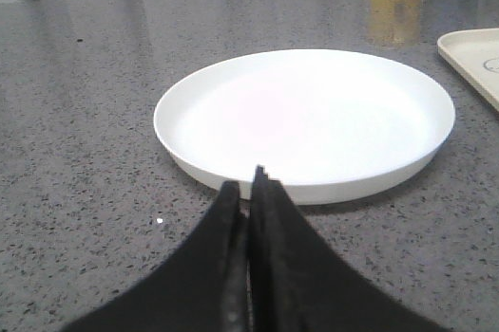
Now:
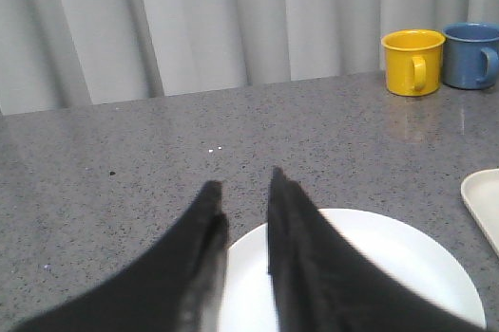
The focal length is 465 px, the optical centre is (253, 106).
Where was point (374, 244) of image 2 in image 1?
[345, 78]
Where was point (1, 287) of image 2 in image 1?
out of view
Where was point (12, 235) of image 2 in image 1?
out of view
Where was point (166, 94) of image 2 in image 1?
out of view
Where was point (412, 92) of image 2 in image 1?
out of view
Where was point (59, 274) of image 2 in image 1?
[15, 103]
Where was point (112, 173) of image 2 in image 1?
[81, 42]
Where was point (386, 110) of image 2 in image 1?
[367, 5]
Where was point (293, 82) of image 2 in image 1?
out of view
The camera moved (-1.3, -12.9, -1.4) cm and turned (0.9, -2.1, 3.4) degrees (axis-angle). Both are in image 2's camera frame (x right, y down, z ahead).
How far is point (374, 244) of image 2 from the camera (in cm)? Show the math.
In image 1: (345, 78)
Lens distortion: small
With the camera's turn undone = (345, 78) rotated by (-0.9, 2.1, -3.4) degrees = (361, 79)
Shift in y = 79 - 244 = -165 px
Pixels from centre = 79 - 106 = -27 px
Depth = (focal length * move down - pixels from centre * move ahead) / shift = (465 * (-12.9) - (-27) * (-1.4)) / (-165) = (-5998.5 - 37.8) / (-165) = -6036.3 / (-165) = 36.6 cm
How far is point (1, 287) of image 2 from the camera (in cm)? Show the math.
In image 1: out of view, so can't triangulate
Estimated depth ~ 39.6 cm
